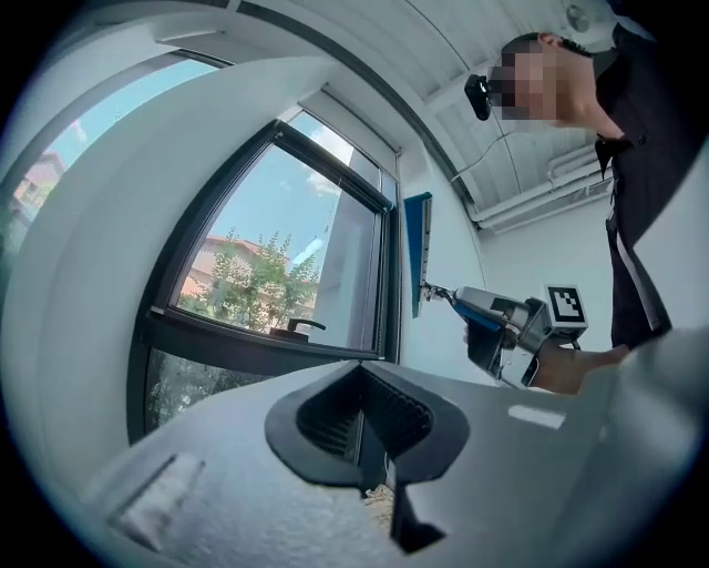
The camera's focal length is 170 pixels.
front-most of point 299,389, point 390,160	point 299,389
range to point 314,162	63 centimetres
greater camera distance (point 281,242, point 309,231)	point 309,231
